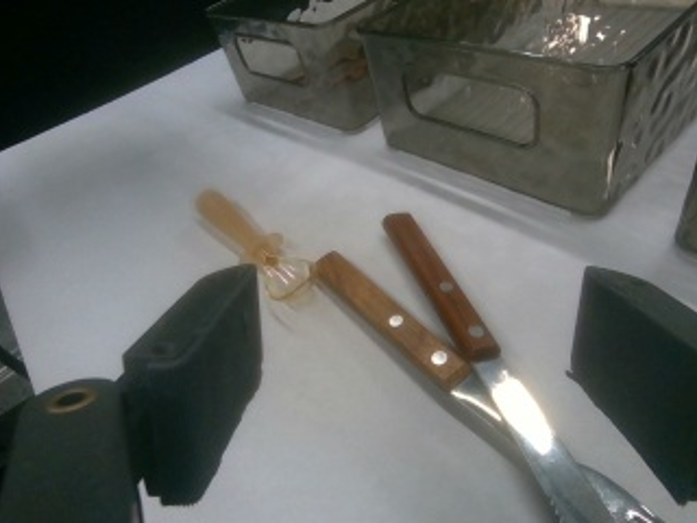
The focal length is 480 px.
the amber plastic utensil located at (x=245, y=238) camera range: 10.6 inches
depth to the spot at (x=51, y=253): 12.6 inches
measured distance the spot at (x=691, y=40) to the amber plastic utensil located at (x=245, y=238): 9.3 inches
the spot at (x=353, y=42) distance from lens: 11.8 inches
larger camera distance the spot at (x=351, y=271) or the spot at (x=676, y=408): The spot at (x=351, y=271)
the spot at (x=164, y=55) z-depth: 31.9 inches
